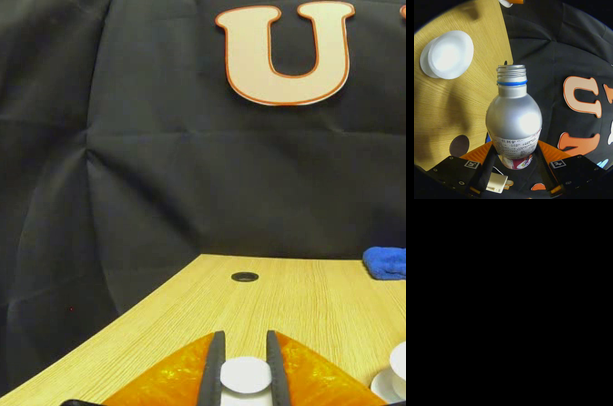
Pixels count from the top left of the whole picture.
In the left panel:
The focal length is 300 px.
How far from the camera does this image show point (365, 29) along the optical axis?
0.49 meters

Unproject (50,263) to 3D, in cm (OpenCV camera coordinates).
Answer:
(-32.5, 13.9, 54.4)

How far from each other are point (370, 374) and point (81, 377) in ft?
1.01

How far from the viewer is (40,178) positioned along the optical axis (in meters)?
0.53

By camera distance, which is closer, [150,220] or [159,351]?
[159,351]

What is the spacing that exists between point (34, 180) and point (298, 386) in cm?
58.5

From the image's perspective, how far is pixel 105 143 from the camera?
66.2 centimetres

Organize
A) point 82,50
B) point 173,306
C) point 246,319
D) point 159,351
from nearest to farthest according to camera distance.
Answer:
point 159,351 < point 246,319 < point 173,306 < point 82,50

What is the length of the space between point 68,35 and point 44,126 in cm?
26.9

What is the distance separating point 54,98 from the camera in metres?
0.54

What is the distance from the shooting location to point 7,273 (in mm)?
445

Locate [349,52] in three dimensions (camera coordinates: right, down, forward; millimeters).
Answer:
(318, -397, 518)

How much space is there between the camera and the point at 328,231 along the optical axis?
24.92 inches

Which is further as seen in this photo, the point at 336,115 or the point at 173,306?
the point at 336,115

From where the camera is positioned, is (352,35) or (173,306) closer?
(173,306)

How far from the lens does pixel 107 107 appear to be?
25.93 inches

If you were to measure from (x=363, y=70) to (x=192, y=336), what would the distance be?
67.5 centimetres

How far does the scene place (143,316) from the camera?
398 millimetres

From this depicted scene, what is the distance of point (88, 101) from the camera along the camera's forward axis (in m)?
0.64

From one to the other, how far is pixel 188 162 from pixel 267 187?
0.20 metres

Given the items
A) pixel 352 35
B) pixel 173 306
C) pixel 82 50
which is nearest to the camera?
pixel 173 306

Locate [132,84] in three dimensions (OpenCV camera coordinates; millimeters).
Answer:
(-184, -336, 662)

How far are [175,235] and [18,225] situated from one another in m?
0.38
